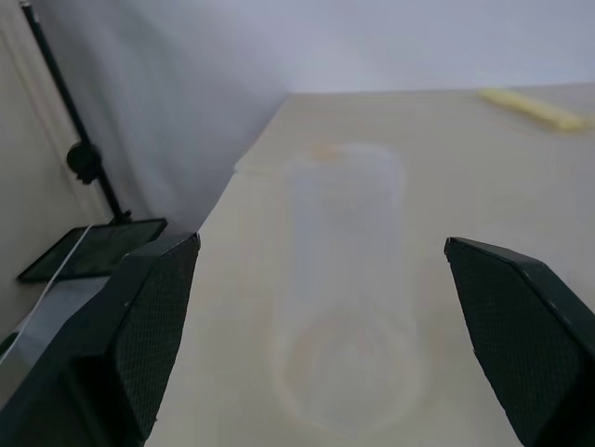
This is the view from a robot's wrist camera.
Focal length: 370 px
The surface at (290, 373) and the surface at (553, 125): distance? 507 mm.
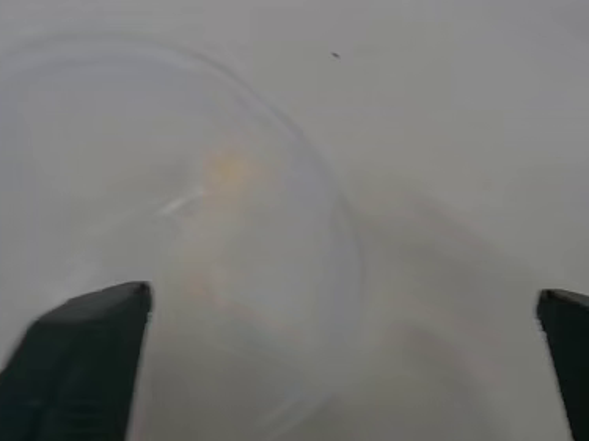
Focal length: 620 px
The surface at (217, 168) and the surface at (426, 211): distance? 51 mm.
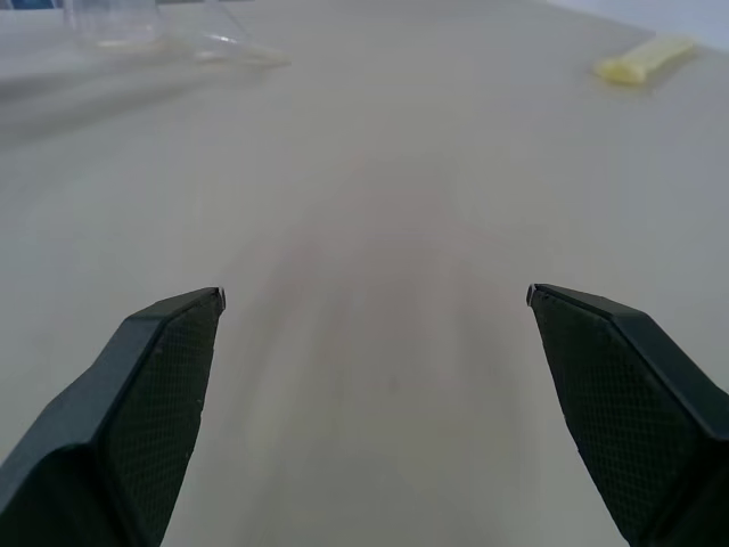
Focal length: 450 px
The surface at (303, 266) and the surface at (381, 357): distance? 58 mm.
